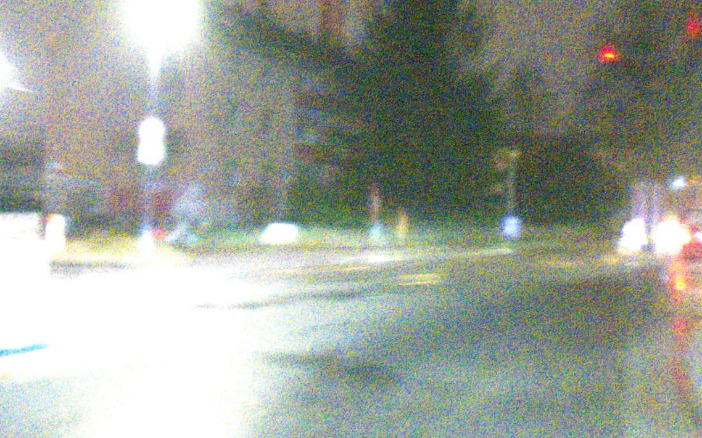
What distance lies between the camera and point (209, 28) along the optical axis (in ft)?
151

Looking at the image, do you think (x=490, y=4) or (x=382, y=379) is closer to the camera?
(x=382, y=379)

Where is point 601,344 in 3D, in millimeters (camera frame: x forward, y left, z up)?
(11581, -2910, -1392)

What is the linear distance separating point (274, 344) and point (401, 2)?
4333 centimetres

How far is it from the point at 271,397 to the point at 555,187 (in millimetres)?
70879

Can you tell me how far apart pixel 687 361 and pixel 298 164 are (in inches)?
1766

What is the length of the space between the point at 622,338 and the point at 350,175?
3967 centimetres

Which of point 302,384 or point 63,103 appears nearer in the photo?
point 302,384

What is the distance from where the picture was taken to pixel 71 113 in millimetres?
49233

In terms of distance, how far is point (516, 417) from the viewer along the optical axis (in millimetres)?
7208

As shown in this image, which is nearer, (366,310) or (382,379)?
(382,379)

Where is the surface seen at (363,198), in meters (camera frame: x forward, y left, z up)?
(53.09, -0.62, 1.05)

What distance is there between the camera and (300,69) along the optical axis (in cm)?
5472

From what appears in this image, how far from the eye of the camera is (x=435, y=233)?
144 feet

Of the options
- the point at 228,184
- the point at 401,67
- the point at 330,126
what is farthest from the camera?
the point at 330,126

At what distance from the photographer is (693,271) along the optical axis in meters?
42.7

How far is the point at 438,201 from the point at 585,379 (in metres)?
43.1

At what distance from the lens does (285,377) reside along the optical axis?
8.75m

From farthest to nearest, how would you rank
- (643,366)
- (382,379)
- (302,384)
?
(643,366)
(382,379)
(302,384)

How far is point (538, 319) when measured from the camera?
14.2 meters

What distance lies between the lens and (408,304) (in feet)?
52.1

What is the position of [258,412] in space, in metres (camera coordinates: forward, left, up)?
(7.12, 0.66, -1.32)

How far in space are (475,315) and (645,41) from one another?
51436 millimetres
